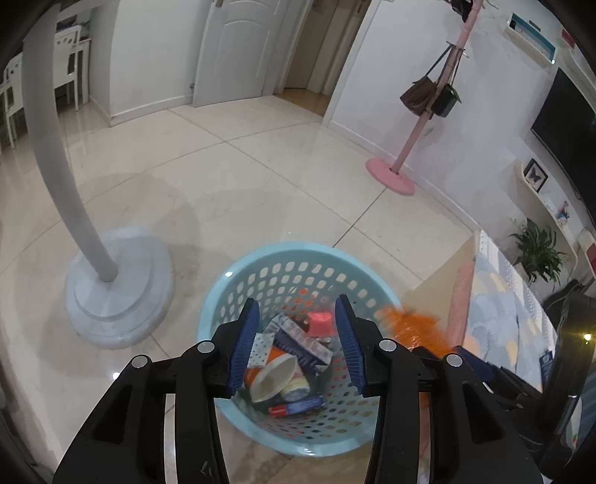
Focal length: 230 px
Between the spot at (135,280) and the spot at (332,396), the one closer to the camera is the spot at (332,396).
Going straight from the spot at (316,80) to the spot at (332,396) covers 3.328 meters.
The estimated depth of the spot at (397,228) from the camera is 1.007 meters.
